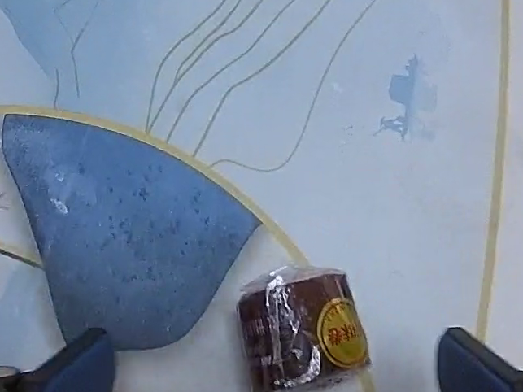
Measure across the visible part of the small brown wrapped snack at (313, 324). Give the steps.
Actual span: about 3.3 cm
Edges: (242, 340), (358, 315)
Span in pixels = sqrt((358 - 242)^2 + (340 - 315)^2) = 119 px
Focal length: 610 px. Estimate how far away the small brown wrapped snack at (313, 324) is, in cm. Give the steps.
Depth = focal length * actual span / span in pixels = 610 * 3.3 / 119 = 16.9 cm
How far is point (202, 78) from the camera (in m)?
0.208
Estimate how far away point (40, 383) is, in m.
0.109
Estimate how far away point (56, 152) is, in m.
0.189
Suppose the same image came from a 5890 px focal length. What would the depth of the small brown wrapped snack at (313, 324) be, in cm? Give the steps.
Depth = focal length * actual span / span in pixels = 5890 * 3.3 / 119 = 163.3 cm
